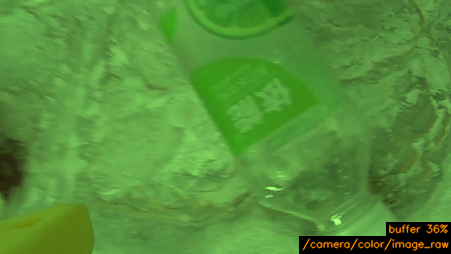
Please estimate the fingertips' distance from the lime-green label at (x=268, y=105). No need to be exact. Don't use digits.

Six centimetres

